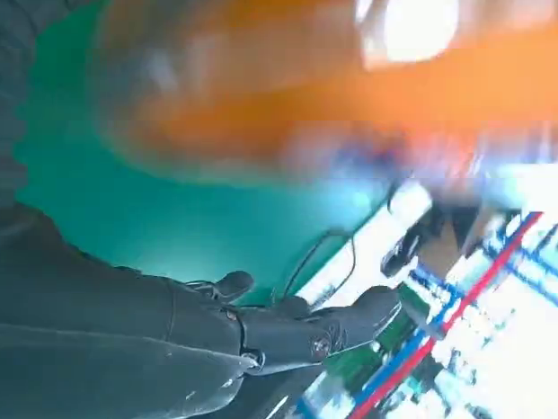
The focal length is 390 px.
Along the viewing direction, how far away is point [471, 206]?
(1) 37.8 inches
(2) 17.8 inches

1

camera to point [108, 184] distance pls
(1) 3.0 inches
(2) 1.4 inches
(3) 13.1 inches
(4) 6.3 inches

3

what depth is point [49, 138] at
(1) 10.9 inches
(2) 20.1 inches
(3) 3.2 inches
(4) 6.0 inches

1

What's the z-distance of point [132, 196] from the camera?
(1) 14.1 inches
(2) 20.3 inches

1

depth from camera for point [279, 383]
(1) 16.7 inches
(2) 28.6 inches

2

